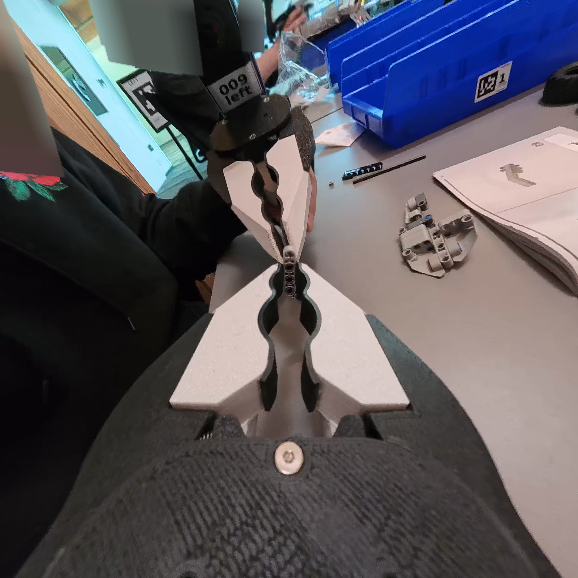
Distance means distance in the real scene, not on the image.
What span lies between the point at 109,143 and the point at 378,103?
729mm

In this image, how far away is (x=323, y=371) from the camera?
7.2cm

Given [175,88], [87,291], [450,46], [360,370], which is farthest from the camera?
[175,88]

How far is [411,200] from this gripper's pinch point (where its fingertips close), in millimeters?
175

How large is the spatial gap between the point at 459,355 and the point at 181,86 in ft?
3.821

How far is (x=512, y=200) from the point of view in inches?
8.44

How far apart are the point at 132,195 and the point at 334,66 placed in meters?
0.705

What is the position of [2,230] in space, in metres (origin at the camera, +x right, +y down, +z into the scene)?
(-0.211, -0.043, 0.179)

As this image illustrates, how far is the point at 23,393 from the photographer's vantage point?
15.7cm

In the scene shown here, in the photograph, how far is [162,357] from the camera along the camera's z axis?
0.249 feet

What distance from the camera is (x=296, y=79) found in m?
0.752

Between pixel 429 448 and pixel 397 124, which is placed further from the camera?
pixel 397 124

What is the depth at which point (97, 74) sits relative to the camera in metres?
3.572

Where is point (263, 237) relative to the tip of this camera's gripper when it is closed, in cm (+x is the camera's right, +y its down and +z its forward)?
(-1.7, -2.1, 1.2)

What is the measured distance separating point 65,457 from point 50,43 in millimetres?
5066

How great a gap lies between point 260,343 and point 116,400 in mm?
189

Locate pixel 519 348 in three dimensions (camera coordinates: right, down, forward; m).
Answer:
(0.138, 0.036, 0.146)

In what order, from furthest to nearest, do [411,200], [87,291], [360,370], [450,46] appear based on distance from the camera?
[450,46] → [411,200] → [87,291] → [360,370]

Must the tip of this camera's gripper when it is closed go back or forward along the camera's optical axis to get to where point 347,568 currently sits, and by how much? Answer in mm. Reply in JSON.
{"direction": "back", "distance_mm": 115}

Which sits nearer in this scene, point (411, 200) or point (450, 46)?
point (411, 200)

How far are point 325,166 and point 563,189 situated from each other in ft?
1.014

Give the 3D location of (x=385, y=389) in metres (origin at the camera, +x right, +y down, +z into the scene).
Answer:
(0.027, 0.028, 0.067)

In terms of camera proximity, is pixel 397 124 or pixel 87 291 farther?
pixel 397 124

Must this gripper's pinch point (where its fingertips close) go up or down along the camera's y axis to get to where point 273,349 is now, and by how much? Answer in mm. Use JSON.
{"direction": "down", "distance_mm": 34}

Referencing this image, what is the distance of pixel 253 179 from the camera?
182mm

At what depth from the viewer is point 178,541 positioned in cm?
4.0

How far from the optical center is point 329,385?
0.068 m
